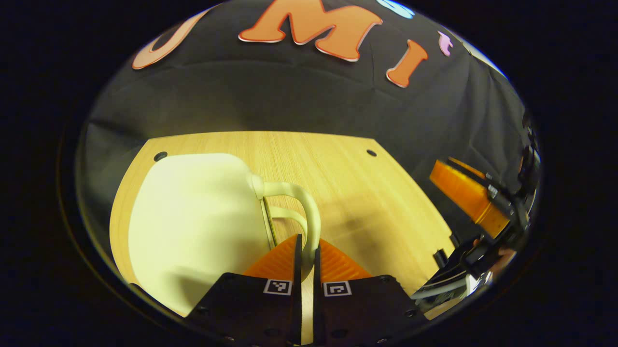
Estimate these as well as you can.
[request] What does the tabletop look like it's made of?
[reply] It looks like light-coloured wood or a wood-effect board.
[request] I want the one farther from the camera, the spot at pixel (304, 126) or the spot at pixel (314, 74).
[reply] the spot at pixel (304, 126)
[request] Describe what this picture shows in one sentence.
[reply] A fisheye view shows a gripper with orange and black fingers holding a pale curved handle attached to a flat, pale object on a wooden tabletop, with another orange and black gripper to the right and colourful letters on a dark backdrop.
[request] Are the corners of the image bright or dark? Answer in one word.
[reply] Dark
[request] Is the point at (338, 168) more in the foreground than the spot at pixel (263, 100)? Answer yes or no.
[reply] no
